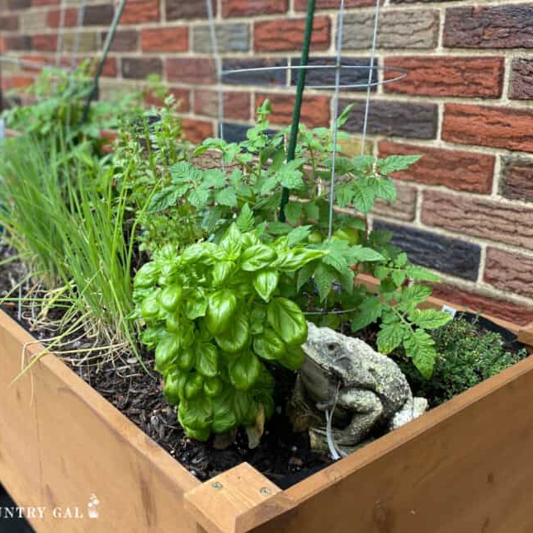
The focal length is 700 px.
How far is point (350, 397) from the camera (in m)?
0.961
